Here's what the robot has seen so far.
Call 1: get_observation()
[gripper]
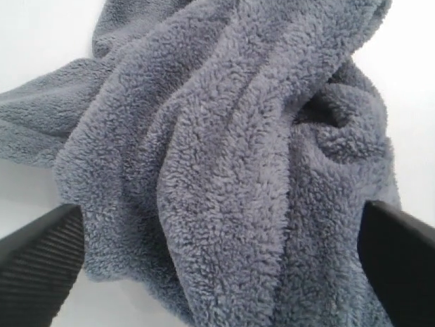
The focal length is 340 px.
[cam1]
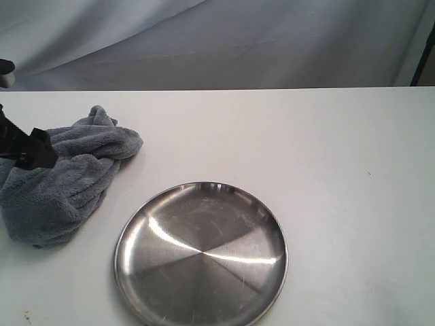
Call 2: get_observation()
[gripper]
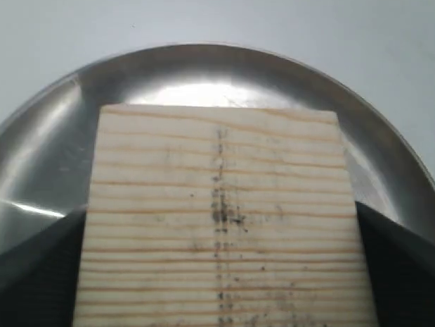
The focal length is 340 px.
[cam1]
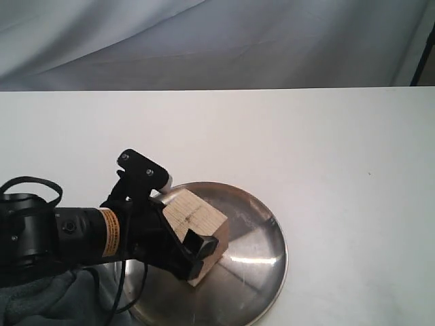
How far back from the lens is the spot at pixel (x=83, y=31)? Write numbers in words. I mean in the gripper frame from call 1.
twenty-eight centimetres
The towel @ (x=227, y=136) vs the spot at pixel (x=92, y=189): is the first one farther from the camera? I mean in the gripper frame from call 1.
no
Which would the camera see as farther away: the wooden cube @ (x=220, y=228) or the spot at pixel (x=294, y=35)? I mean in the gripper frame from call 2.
the spot at pixel (x=294, y=35)
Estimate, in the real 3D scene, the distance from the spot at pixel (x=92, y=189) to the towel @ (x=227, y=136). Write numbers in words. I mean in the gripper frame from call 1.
eight centimetres
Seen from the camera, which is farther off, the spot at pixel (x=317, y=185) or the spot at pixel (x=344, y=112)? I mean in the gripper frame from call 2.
the spot at pixel (x=344, y=112)
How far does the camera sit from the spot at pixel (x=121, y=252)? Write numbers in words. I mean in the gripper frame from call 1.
eighteen centimetres
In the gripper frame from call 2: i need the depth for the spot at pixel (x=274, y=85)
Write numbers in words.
twenty-two centimetres
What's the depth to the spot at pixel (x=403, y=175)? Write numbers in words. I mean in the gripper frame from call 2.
twenty centimetres
